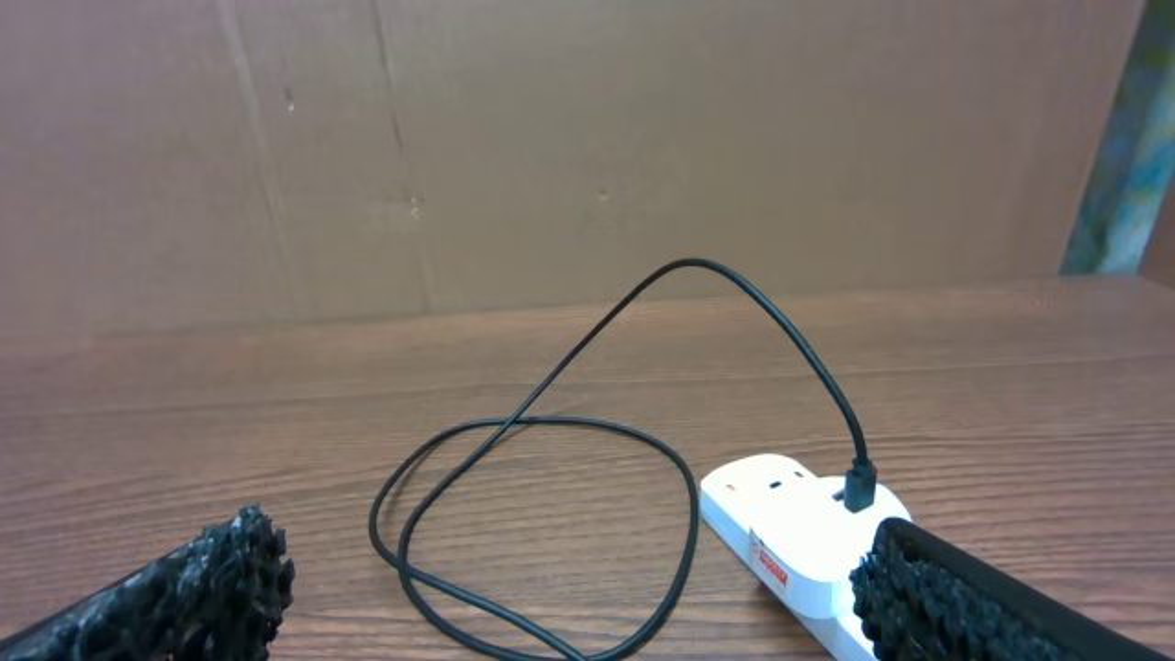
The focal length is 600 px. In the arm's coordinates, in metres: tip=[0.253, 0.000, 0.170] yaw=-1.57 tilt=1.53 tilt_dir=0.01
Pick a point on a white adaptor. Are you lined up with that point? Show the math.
White adaptor: pixel (777, 515)
Where the gripper would land if it went straight down: below the image
Error right in the image ~ 0.078 m
Error up in the image ~ 0.135 m
Image right, in the arm's axes = (cos(yaw), sin(yaw)) = (cos(-1.57), sin(-1.57)) = (0.001, -1.000)
Image up, in the arm's axes = (-sin(yaw), cos(yaw)) = (1.000, 0.001)
Move = error right * image right + error up * image up = 0.078 * (0.001, -1.000) + 0.135 * (1.000, 0.001) = (0.135, -0.078) m
Target = tip + move = (0.253, 0.000) + (0.135, -0.078) = (0.388, -0.078) m
Distance to move = sqrt(0.135**2 + (-0.078)**2) = 0.156 m
Lined up (within 0.02 m)? 0.156 >= 0.02, so no
